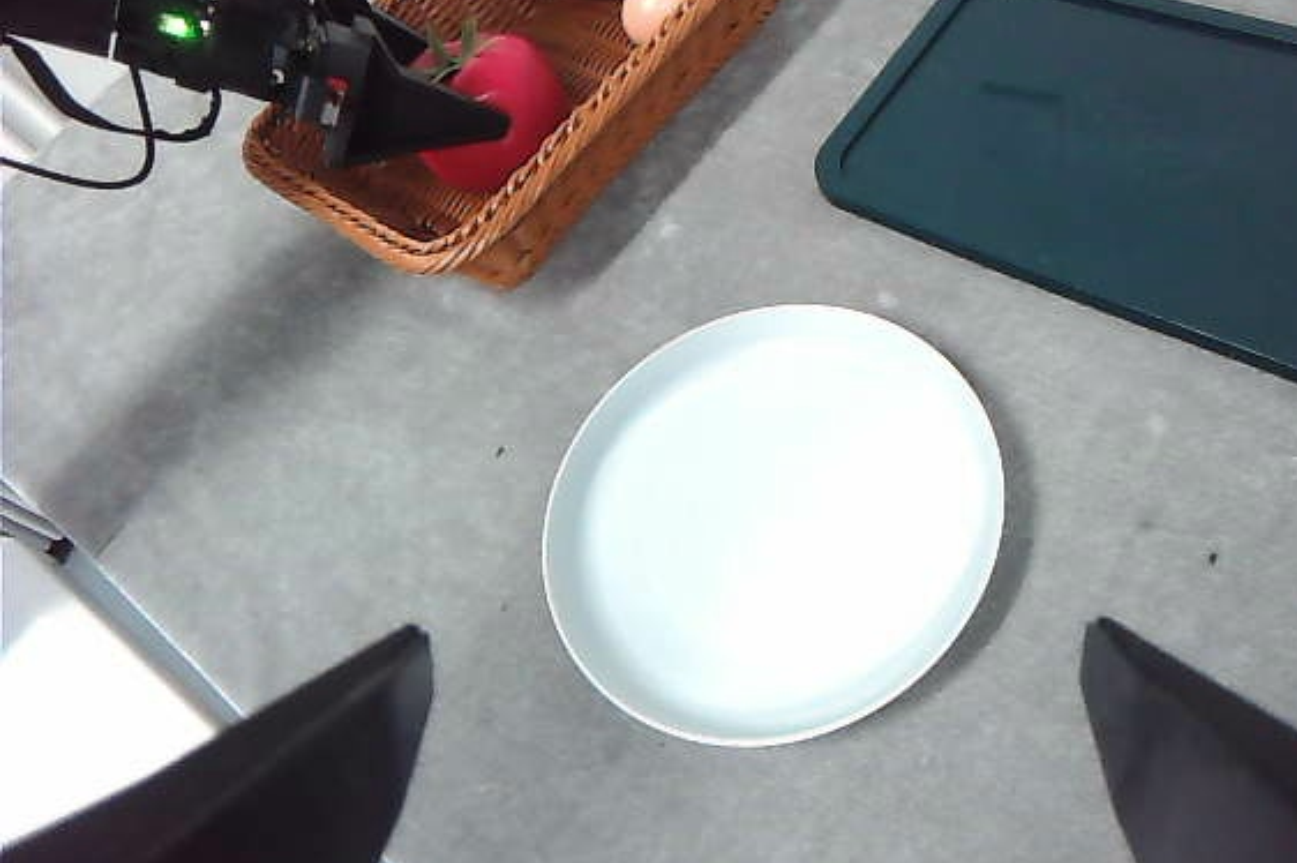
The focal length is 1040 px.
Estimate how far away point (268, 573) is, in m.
0.477
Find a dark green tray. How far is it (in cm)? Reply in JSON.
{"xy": [1155, 167], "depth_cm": 44.8}
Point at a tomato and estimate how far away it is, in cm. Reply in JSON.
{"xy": [513, 86], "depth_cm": 50.1}
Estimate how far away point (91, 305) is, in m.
0.612
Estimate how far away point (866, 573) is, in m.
0.391
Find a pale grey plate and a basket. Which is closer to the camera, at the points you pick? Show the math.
Pale grey plate: at (774, 524), depth ≈ 41.3 cm
Basket: at (580, 158), depth ≈ 50.0 cm
Depths: 41.3 < 50.0
Closer to the camera: pale grey plate
